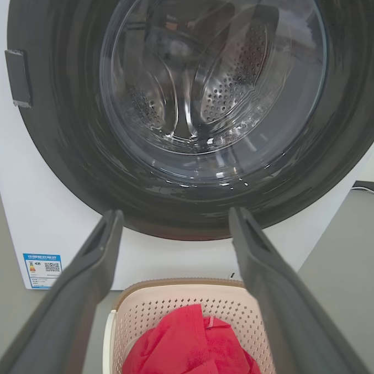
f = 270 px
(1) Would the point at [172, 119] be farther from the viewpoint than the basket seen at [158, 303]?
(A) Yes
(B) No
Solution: B
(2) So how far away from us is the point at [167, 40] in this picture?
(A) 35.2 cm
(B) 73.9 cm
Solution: A
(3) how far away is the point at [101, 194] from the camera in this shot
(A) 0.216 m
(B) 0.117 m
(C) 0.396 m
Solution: C
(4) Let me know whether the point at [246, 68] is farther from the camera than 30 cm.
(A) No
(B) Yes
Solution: B
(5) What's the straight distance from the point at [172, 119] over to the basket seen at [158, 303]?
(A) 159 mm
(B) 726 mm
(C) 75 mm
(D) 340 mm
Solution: D
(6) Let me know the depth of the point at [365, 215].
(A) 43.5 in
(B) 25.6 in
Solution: A
